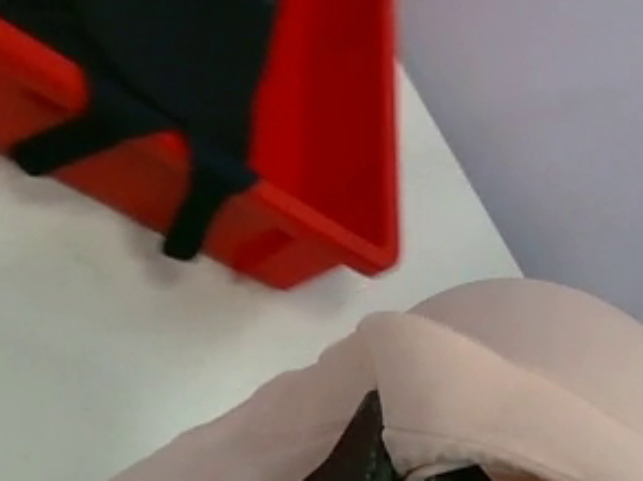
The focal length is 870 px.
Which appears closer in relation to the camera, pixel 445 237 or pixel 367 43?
pixel 367 43

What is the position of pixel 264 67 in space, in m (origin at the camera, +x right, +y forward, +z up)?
(-0.032, 0.534, 0.102)

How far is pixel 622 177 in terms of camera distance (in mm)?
707

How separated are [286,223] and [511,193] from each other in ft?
1.256

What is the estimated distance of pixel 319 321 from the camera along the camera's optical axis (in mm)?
527

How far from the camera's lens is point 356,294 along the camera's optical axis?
0.563m

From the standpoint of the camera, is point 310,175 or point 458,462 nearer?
point 458,462

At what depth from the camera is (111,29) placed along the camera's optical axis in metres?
0.457

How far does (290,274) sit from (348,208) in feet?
0.176

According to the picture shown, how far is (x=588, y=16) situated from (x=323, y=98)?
0.812ft

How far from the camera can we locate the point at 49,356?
396 mm

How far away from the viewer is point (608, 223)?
0.726 metres

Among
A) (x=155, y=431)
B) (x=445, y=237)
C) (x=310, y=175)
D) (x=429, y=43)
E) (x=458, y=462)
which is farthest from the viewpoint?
(x=429, y=43)

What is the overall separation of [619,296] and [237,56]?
16.18 inches

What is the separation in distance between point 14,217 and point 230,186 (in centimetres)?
9.8

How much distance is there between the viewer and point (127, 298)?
1.433 feet

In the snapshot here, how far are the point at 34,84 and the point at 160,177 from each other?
76 millimetres

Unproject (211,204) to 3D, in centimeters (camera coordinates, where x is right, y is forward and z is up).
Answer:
(-4.9, 41.3, 1.6)

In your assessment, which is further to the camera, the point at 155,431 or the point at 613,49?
the point at 613,49

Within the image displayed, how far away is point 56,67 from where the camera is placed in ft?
1.194

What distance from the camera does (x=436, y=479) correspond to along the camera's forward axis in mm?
99

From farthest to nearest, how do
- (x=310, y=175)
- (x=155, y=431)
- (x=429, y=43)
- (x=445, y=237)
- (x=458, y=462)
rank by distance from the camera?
(x=429, y=43) → (x=445, y=237) → (x=310, y=175) → (x=155, y=431) → (x=458, y=462)

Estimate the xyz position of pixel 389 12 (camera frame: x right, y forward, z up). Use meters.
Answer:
(0.048, 0.594, 0.153)
